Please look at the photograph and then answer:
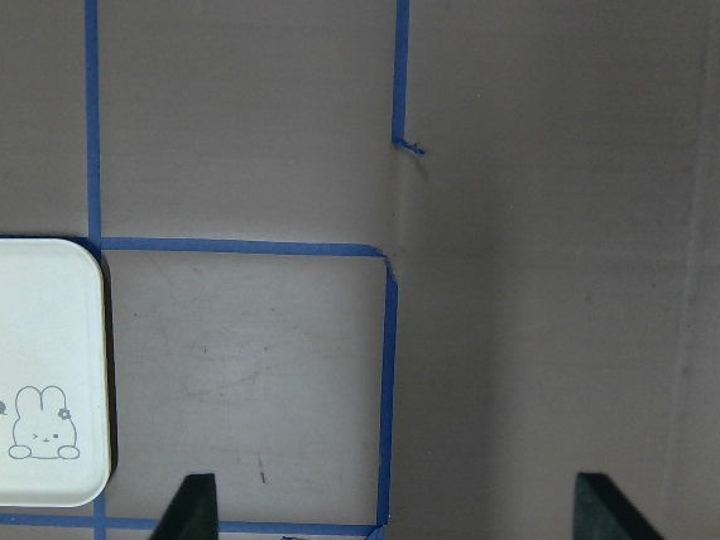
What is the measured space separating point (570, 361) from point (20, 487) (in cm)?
47.2

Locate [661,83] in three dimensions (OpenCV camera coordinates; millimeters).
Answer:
(235, -145, 459)

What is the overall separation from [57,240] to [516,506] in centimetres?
43.7

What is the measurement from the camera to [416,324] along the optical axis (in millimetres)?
478

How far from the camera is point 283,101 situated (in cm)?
45.9

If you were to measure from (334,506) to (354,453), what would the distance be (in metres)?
0.05

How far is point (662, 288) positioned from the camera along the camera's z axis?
0.48 meters

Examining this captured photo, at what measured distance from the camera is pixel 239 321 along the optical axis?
47.7 centimetres

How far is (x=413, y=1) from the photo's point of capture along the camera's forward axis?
452 mm

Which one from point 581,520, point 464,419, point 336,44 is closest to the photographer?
point 581,520

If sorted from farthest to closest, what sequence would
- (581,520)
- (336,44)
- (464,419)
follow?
(464,419) > (336,44) > (581,520)

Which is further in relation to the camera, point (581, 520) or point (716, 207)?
point (716, 207)

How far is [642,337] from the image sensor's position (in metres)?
0.48

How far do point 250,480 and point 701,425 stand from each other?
1.247ft

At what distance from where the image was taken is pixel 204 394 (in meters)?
0.48

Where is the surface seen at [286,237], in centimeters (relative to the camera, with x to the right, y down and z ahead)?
(-5.9, -2.6, 47.0)

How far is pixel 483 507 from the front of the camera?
0.49 metres

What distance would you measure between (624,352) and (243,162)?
346 millimetres

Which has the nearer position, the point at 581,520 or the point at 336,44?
the point at 581,520

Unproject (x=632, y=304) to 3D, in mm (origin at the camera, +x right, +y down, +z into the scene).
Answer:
(221, 28, 477)

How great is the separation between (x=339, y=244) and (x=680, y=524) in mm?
376

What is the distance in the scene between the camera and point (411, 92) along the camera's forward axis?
45.8cm
